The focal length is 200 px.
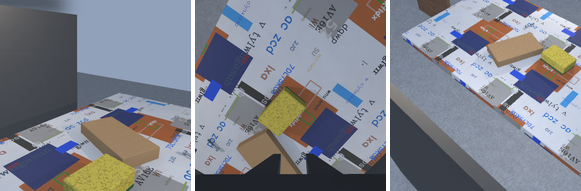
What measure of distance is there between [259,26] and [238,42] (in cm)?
6.2

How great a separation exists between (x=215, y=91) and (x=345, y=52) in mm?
336

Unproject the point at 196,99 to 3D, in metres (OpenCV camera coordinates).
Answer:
(-0.248, 0.010, 0.523)

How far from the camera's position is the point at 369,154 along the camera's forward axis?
0.538 metres

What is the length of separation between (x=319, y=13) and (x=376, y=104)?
0.257 meters

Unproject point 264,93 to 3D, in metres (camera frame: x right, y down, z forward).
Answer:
(-0.065, -0.005, 0.504)

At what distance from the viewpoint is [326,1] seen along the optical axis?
42.5 centimetres

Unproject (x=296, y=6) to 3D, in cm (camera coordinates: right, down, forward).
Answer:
(1.3, -19.5, 43.3)

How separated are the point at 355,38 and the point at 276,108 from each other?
0.241 metres

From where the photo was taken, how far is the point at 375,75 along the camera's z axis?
46.9 cm

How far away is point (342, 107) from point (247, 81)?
0.812 feet

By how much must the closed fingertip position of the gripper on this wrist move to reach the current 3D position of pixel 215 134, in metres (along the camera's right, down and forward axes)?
(-0.212, 0.056, 0.377)

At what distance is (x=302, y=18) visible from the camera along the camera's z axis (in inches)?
17.31

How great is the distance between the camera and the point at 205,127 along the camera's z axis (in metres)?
0.548

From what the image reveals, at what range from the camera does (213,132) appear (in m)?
0.552

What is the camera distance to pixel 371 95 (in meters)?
0.485

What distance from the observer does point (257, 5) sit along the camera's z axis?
438 millimetres

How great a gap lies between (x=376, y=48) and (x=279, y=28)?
8.82 inches

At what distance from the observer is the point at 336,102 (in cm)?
49.7
